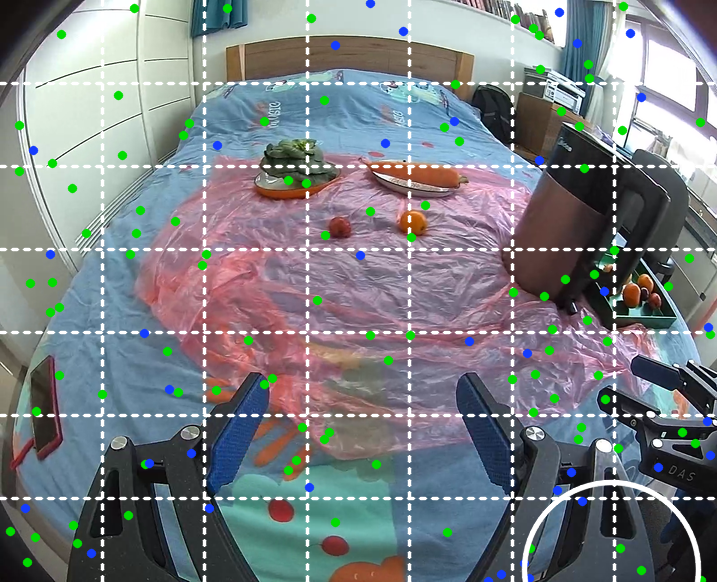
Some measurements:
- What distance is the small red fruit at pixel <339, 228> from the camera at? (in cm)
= 37.4
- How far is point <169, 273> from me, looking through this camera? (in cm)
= 28.9
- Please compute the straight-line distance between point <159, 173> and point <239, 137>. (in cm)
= 33.4
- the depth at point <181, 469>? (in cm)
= 5.4
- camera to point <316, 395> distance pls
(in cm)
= 22.4
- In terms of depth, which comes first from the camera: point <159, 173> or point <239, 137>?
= point <159, 173>
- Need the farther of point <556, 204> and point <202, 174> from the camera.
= point <202, 174>
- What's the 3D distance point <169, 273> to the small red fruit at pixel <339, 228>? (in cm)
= 24.0
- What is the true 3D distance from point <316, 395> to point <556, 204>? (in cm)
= 34.6
